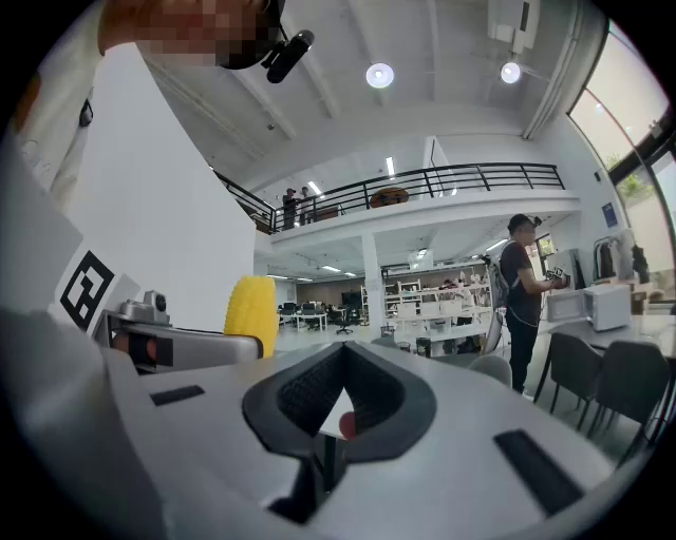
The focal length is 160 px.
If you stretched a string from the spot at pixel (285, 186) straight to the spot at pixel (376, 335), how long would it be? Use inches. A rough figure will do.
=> I get 249 in.
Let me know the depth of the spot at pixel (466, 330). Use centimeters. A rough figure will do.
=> It's about 234 cm away.
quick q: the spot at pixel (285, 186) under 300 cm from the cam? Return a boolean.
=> false
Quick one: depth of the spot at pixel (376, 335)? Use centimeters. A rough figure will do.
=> The camera is 262 cm from the spot at pixel (376, 335).
